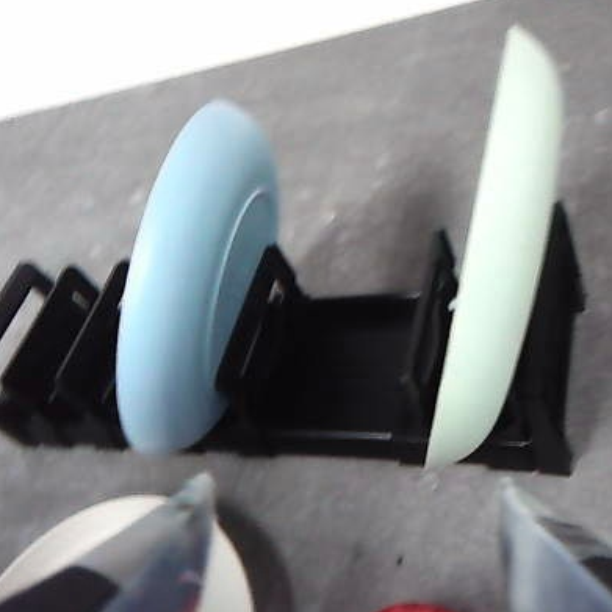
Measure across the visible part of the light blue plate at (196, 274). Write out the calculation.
Actual size ~ 18.3 cm
Edge pixels: (144, 451), (244, 111)
Size in the image = sqrt((244 - 144)**2 + (451 - 111)**2) = 354 px
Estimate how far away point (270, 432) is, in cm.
42.8
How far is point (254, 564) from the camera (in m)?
0.406
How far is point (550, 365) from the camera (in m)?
0.327
